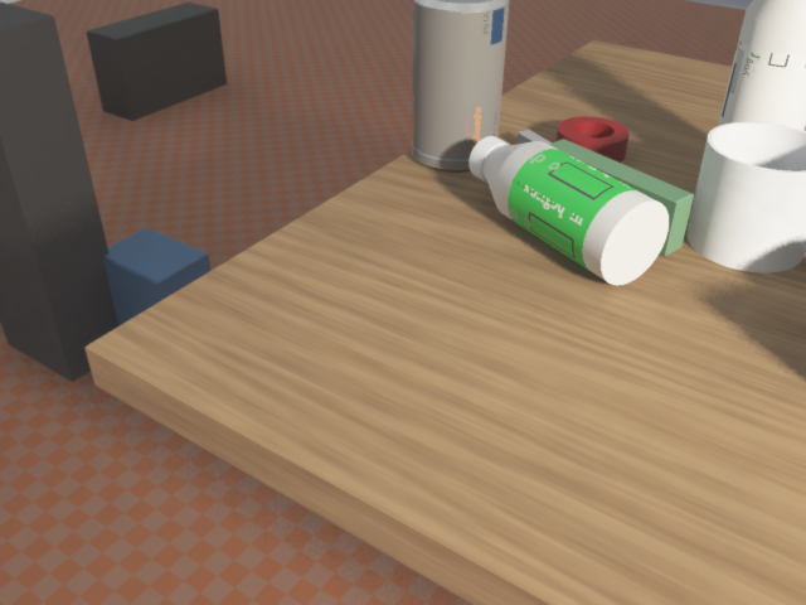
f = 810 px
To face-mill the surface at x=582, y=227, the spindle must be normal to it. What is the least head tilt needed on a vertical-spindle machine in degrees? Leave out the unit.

70

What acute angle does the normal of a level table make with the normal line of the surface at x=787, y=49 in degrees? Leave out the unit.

90

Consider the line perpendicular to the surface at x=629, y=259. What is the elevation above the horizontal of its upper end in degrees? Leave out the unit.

0

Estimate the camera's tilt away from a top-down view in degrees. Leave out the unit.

55

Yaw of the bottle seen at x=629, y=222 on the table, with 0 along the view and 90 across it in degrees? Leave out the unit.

33

